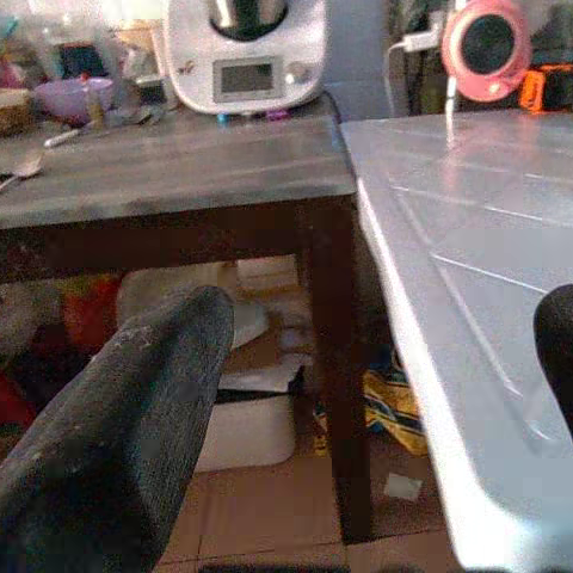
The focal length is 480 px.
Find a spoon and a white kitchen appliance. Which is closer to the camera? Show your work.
Spoon: pixel (25, 170), depth ≈ 59.3 cm
White kitchen appliance: pixel (227, 68), depth ≈ 79.4 cm
Comparison: 59.3 < 79.4
Closer to the camera: spoon
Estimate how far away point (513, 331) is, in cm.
24.7
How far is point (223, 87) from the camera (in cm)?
78.8
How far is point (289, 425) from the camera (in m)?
0.981
